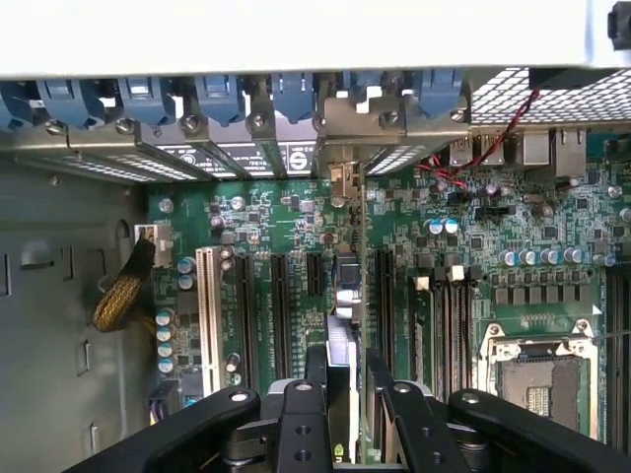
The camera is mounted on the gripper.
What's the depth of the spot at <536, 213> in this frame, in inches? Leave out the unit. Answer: 9.1
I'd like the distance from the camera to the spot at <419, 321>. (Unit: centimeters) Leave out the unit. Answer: 22.6
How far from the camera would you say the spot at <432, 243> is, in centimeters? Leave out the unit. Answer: 23.1
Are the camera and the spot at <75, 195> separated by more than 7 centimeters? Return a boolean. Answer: True
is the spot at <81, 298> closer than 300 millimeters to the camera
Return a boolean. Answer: True
